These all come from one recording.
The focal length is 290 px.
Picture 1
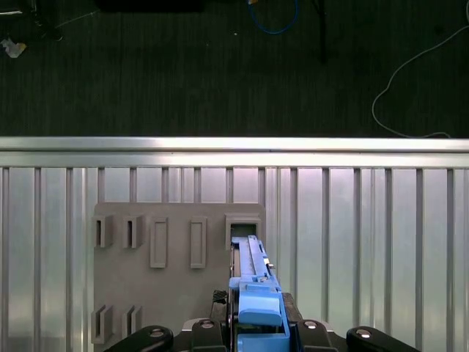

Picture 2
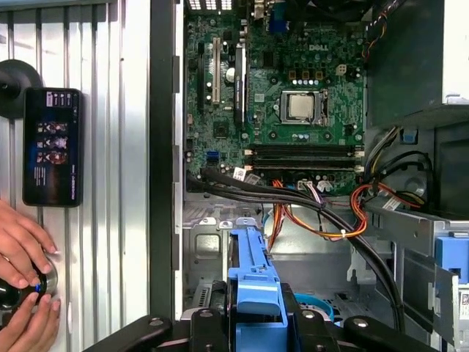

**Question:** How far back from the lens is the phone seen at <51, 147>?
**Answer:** In camera coordinates, the phone seen at <51, 147> has a depth of 40.1 centimetres.

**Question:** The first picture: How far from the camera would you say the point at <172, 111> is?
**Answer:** The point at <172, 111> appears at a camera distance of 117.6 centimetres.

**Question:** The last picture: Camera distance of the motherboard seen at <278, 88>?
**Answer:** The motherboard seen at <278, 88> has a depth from the camera of 39.6 centimetres.

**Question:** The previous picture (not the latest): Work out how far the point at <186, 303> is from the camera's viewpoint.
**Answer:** Seen from the camera, the point at <186, 303> lies at a depth of 34.8 centimetres.

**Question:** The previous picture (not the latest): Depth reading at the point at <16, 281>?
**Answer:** The distance from the camera to the point at <16, 281> is 35.5 centimetres.

